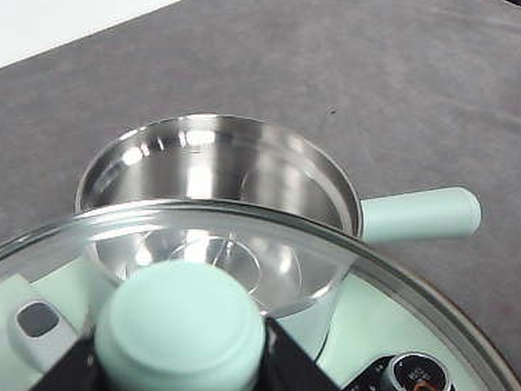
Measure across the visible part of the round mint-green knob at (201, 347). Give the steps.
True size: about 2.8 cm
Edge pixels: (95, 324), (259, 360)
Apparent size = sqrt((259 - 95)^2 + (360 - 324)^2) = 168 px
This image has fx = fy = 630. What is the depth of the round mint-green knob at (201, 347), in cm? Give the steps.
Depth = focal length * true size / apparent size = 630 * 2.8 / 168 = 10.5 cm
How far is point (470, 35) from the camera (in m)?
0.762
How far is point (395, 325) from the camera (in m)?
0.165
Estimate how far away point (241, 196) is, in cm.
38.3
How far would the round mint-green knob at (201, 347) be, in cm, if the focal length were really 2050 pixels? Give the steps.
Depth = focal length * true size / apparent size = 2050 * 2.8 / 168 = 34.2 cm
